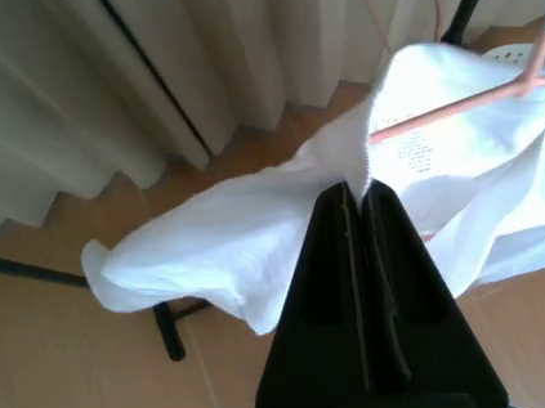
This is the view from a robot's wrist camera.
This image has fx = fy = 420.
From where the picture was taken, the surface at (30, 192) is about 131 cm away.
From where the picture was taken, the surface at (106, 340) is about 135 cm away.
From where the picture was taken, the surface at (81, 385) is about 132 cm away.
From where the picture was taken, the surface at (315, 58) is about 116 cm away.
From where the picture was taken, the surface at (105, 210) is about 146 cm away.
